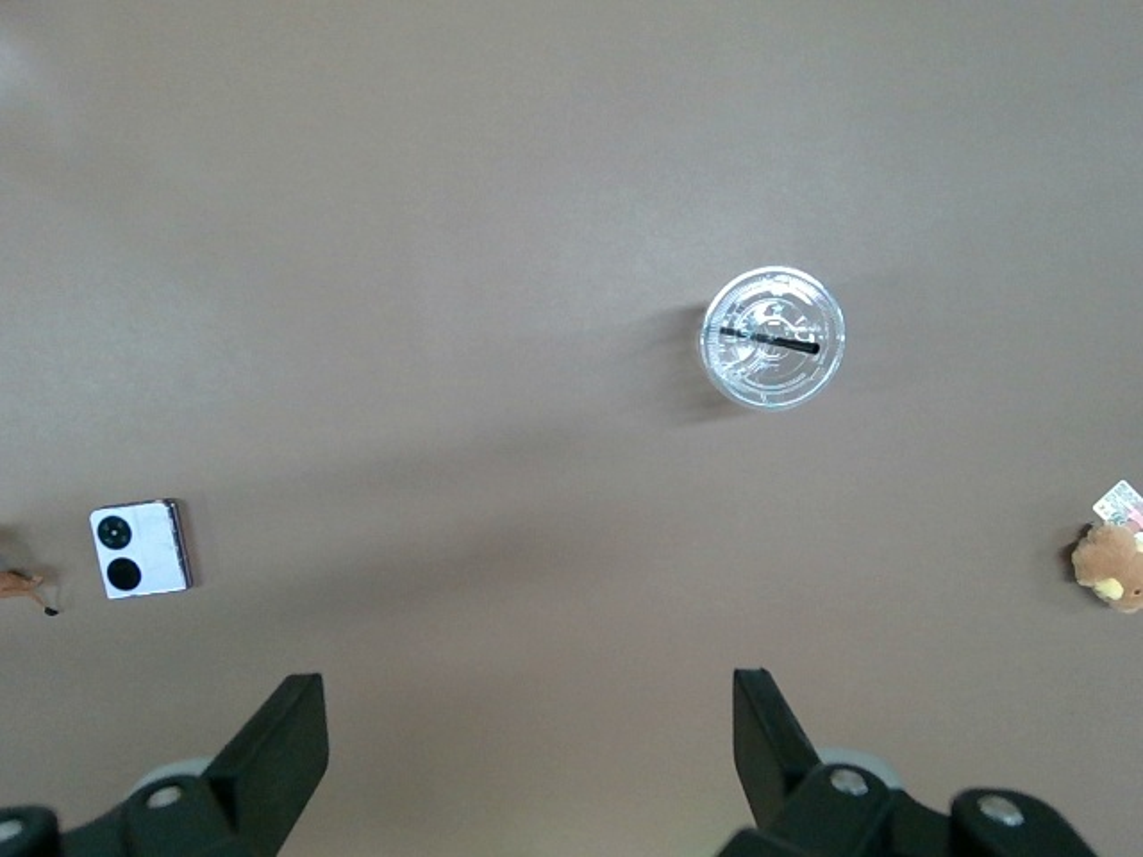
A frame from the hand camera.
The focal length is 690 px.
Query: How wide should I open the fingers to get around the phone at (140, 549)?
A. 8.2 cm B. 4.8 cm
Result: A
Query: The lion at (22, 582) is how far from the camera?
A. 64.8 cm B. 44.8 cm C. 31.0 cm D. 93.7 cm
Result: A
